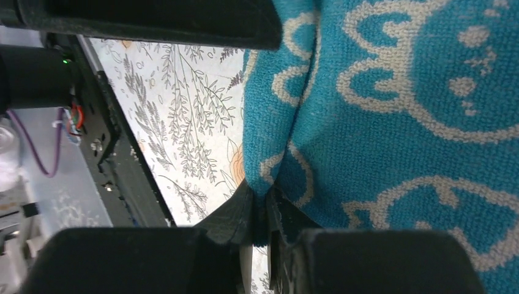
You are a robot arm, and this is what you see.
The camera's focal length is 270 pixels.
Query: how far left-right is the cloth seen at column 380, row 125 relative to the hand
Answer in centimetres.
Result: Right by 4.7cm
